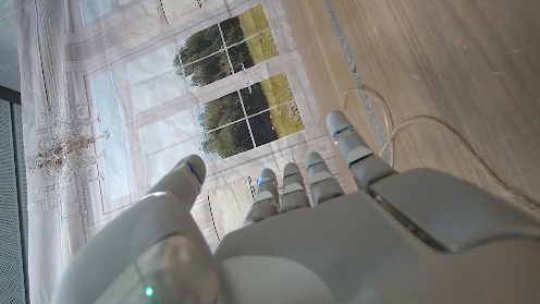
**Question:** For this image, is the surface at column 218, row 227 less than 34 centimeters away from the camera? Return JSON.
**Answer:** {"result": false}

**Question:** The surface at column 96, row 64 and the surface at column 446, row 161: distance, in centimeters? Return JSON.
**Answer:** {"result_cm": 84.3}

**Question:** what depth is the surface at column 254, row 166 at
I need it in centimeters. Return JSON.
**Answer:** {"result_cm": 58.2}

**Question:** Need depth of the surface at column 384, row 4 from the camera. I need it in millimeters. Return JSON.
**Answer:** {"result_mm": 229}

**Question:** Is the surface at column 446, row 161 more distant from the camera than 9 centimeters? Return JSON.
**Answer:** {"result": true}

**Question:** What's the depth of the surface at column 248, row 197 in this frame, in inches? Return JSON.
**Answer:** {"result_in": 22.4}

